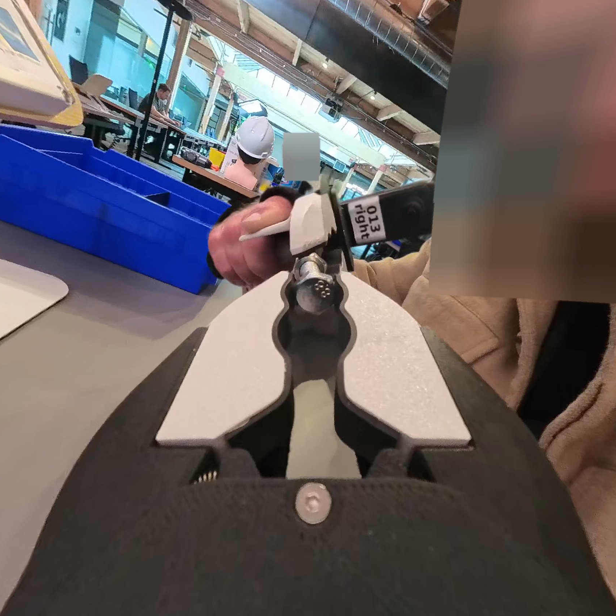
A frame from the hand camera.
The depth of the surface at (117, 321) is 31 cm.
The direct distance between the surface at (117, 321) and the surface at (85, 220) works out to 16 cm.
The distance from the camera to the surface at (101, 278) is 36 cm.
